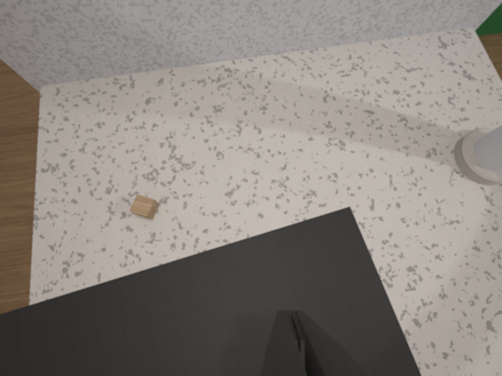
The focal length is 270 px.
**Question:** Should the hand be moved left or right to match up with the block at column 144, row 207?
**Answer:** left

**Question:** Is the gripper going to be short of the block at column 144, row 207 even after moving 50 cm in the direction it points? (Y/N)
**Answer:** N

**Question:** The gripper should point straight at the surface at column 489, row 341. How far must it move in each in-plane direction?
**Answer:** right by 28.8 cm, down by 12.8 cm

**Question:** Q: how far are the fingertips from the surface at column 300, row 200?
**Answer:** 27.4 cm

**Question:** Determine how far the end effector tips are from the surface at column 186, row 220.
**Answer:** 27.8 cm

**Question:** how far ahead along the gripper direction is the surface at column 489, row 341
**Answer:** 21.3 cm

